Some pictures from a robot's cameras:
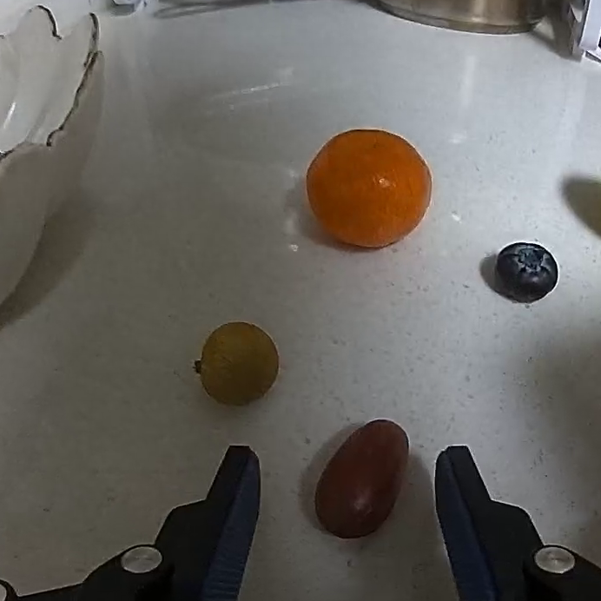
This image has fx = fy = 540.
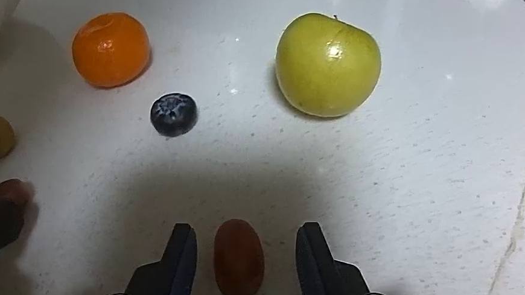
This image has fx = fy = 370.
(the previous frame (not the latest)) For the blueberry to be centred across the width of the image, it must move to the left.
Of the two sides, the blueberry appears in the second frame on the left.
